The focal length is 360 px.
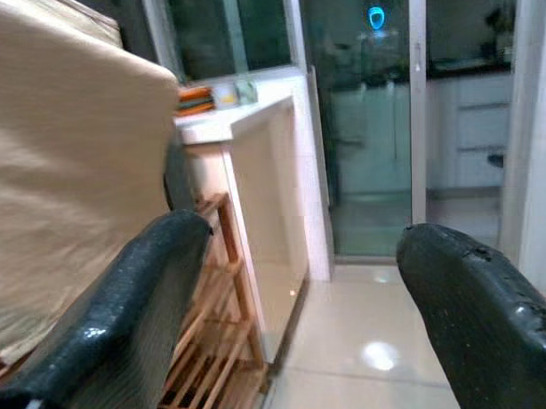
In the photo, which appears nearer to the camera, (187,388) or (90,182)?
(90,182)

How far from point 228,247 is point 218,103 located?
45.3 cm

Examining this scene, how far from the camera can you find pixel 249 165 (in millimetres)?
875

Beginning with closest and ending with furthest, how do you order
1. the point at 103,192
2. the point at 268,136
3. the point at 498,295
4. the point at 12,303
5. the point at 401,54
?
the point at 498,295, the point at 12,303, the point at 103,192, the point at 268,136, the point at 401,54

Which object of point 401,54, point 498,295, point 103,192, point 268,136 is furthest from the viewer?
point 401,54

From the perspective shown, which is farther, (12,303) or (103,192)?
(103,192)

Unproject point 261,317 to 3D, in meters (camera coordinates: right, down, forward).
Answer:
(-0.030, 0.296, 0.941)

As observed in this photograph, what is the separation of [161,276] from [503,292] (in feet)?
0.206

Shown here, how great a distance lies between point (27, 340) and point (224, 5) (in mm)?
1186

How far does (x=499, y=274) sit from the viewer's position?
0.067 meters

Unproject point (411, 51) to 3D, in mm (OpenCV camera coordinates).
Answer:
(456, -506, 1161)

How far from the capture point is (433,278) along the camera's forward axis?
8.4 cm

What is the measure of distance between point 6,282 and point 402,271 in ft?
1.359

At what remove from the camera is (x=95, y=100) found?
423 millimetres

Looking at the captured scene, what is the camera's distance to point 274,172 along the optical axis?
40.69 inches

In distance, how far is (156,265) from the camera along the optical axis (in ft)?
0.225

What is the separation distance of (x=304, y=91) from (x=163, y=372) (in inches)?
46.09

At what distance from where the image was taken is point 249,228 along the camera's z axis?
87.6 cm

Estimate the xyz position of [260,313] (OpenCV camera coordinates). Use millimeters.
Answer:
(-32, 283, 936)

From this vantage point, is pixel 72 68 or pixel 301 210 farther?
pixel 301 210

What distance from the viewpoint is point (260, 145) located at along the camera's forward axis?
36.81 inches

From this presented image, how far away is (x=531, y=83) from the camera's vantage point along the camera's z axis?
1.024m

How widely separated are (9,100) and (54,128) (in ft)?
0.166
